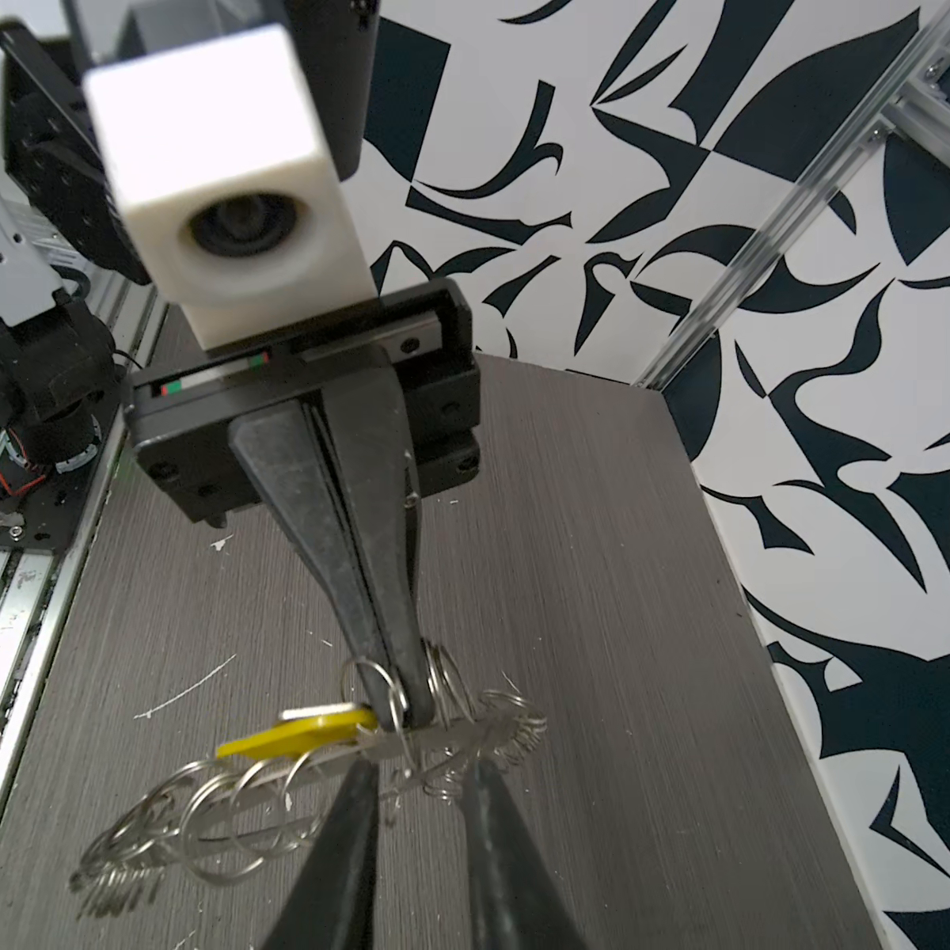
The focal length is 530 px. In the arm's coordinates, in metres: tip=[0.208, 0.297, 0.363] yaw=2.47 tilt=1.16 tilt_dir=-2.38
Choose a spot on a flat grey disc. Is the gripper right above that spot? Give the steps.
Flat grey disc: at (428, 743)
Spot straight below the gripper: (257, 895)
Offset right in the picture ≈ 0.008 m
Offset up in the picture ≈ 0.012 m
Picture right, in the arm's axes = (cos(yaw), sin(yaw)) = (cos(2.47), sin(2.47)) = (-0.783, 0.622)
Picture up, in the arm's axes = (-sin(yaw), cos(yaw)) = (-0.622, -0.783)
Move = offset right * picture right + offset up * picture up = 0.008 * (-0.783, 0.622) + 0.012 * (-0.622, -0.783) = (-0.014, -0.004) m
Target = tip + move = (0.208, 0.297) + (-0.014, -0.004) = (0.194, 0.293) m
Length of the move = sqrt((-0.014)^2 + (-0.004)^2) = 0.015 m
Lined up (within 0.02 m)? 0.015 < 0.02, so yes
